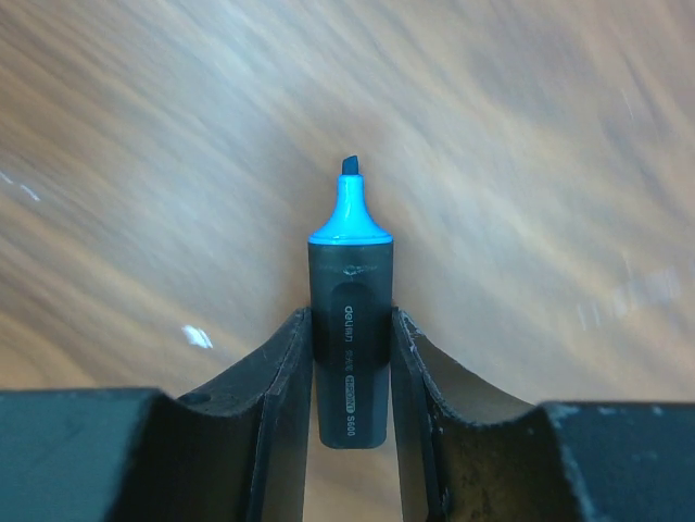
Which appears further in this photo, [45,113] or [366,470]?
[366,470]

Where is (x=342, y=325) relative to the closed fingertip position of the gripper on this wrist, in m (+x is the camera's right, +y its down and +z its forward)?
(-0.003, 0.000, -0.014)

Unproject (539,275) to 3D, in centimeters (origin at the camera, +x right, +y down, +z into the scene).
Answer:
(6.5, 0.3, 15.2)

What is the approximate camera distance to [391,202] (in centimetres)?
14.4

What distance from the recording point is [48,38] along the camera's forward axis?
0.13 meters

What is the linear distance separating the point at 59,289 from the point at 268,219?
0.257 feet

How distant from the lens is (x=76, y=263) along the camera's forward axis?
14.6 cm

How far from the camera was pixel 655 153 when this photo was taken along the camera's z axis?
0.469 ft

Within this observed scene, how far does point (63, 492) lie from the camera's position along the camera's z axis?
3.0 cm

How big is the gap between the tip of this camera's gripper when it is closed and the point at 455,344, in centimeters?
4.0

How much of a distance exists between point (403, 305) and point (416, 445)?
77 mm

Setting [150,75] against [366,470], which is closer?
[150,75]

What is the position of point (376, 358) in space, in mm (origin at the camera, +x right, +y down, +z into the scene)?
(7, 29, 139)

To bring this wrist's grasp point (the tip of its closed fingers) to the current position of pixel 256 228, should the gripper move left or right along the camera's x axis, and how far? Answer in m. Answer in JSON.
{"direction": "left", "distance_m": 0.032}

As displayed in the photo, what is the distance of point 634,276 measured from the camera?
153 millimetres

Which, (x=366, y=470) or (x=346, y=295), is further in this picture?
(x=366, y=470)

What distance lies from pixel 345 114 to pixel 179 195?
0.06 m

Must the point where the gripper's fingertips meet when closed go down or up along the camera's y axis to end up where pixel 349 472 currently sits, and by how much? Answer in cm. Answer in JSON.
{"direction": "down", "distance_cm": 6.3}

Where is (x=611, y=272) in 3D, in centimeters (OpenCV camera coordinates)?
(9.2, 0.2, 15.2)

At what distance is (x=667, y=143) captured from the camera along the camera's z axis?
0.14 metres

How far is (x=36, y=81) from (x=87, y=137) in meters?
0.02

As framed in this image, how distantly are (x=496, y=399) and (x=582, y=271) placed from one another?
9.8cm

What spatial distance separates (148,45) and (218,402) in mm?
117

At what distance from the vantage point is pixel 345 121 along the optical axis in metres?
0.14

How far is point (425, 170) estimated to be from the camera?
5.60 inches
